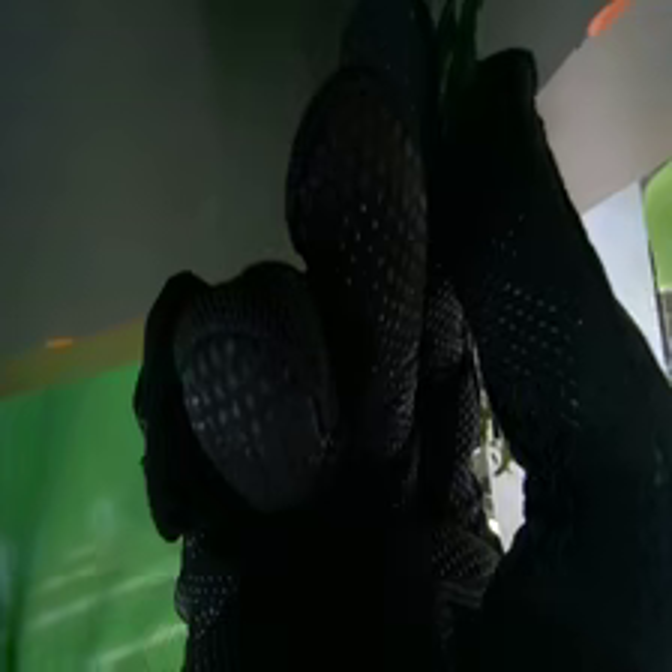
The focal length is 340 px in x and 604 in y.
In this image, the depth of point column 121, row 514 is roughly 113.5 centimetres.
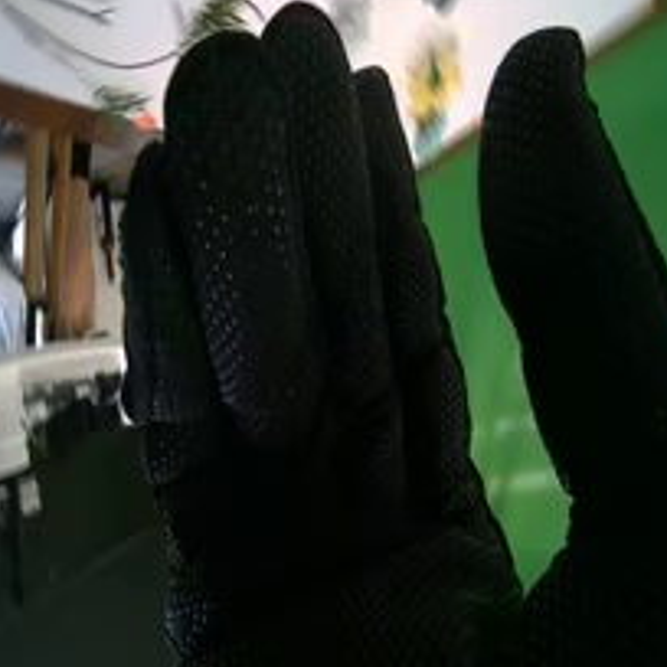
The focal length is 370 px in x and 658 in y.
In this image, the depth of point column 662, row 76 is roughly 95.1 centimetres.
